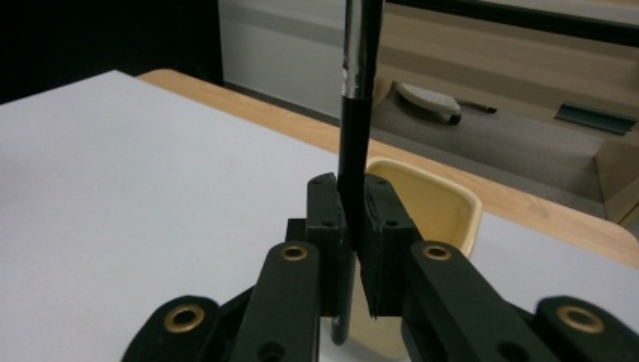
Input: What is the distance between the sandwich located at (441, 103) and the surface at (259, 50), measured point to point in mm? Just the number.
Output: sandwich not visible
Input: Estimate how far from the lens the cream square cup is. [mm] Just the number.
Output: 228
